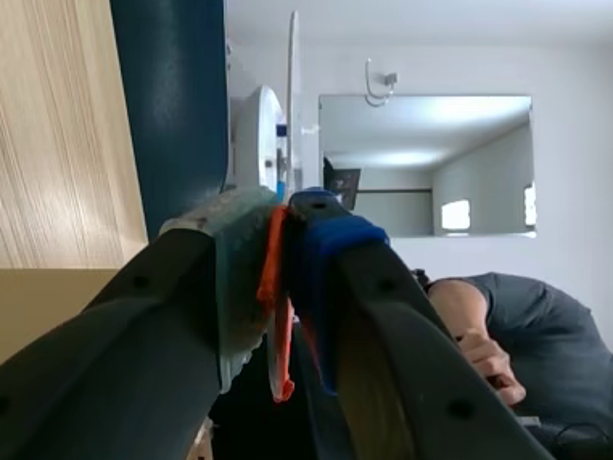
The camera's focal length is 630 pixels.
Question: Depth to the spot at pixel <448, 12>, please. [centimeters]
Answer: 238 cm.

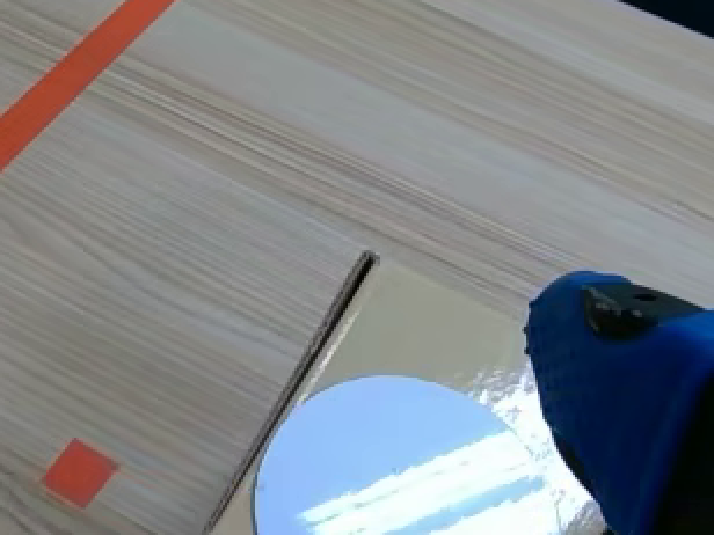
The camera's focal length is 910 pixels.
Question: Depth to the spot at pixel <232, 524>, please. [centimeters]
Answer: 20 cm.

